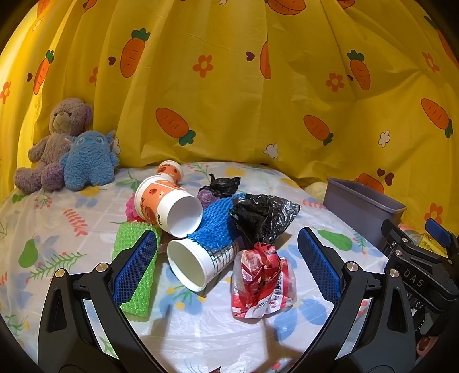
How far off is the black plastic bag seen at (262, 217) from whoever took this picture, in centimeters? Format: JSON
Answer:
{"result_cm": 21.0}
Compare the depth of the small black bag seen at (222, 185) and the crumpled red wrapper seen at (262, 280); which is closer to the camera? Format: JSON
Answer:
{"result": "crumpled red wrapper"}
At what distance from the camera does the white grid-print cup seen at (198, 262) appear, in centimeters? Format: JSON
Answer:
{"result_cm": 17.0}
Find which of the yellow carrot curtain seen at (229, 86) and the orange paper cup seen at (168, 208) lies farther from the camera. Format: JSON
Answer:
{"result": "yellow carrot curtain"}
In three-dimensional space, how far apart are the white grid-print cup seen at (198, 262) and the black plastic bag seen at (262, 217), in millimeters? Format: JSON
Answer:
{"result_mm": 95}
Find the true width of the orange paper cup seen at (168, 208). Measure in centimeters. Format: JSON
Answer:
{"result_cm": 5.4}
